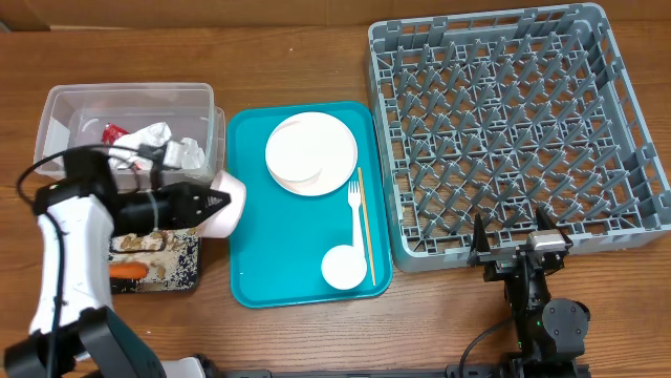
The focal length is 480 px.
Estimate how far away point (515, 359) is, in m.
0.657
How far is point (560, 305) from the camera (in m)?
0.597
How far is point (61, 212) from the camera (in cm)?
52.9
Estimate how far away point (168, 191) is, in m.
0.671
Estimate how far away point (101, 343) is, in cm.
40.8
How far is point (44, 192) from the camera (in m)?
0.561
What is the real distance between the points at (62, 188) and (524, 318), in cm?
62.0
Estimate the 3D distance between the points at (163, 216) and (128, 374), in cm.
28.8
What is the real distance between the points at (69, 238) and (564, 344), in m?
0.575
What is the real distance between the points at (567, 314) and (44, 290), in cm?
58.4
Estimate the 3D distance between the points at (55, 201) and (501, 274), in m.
0.596
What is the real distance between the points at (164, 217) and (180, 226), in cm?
3.2
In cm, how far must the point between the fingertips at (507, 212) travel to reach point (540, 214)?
4.8
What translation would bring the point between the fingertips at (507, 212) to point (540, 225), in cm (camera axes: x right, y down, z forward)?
5.0, 2.0, -0.3
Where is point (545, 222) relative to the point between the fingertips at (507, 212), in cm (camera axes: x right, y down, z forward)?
4.8, 1.3, -2.6
